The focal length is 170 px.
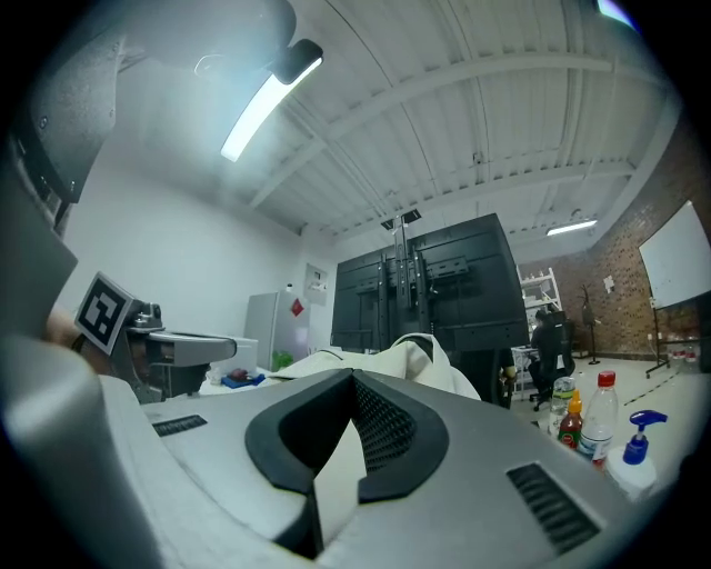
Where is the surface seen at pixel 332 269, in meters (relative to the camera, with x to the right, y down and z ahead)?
(-0.385, -0.256, 3.012)

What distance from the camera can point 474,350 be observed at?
0.627 metres

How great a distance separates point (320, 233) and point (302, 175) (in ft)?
3.844

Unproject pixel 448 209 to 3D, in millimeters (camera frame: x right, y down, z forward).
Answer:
(1379, -1085, 2153)

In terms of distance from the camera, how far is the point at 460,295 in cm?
74.6

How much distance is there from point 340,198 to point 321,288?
56.46 inches

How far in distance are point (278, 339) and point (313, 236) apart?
1.880 metres

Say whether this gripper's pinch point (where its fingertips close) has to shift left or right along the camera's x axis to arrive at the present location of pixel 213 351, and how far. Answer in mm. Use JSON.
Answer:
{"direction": "left", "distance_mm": 167}

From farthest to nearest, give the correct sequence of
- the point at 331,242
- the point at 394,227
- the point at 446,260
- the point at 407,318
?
1. the point at 331,242
2. the point at 394,227
3. the point at 407,318
4. the point at 446,260

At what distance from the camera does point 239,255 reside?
188.4 centimetres

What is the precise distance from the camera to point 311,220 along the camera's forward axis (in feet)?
9.017

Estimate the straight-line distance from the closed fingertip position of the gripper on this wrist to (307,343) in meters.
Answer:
1.958

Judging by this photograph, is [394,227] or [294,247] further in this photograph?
[294,247]

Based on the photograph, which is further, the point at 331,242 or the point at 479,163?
the point at 331,242

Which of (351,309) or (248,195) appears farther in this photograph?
(248,195)

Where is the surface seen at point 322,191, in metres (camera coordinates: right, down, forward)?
(-0.439, -1.293, 2.169)

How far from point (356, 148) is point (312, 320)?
232.5cm

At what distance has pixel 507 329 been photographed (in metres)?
0.574

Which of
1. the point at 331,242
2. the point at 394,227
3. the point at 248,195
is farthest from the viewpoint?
the point at 331,242

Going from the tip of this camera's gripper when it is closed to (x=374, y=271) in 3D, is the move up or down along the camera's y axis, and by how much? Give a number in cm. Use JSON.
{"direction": "up", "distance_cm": 13.5}

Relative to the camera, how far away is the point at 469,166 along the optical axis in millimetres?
1614

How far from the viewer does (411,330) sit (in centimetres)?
82.8

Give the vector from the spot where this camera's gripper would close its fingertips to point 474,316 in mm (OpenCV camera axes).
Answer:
(570, 99, 570)

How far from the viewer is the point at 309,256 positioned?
8.674 feet

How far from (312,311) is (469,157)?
296.4cm

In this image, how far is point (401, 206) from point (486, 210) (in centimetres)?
149.3

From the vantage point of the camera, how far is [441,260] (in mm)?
795
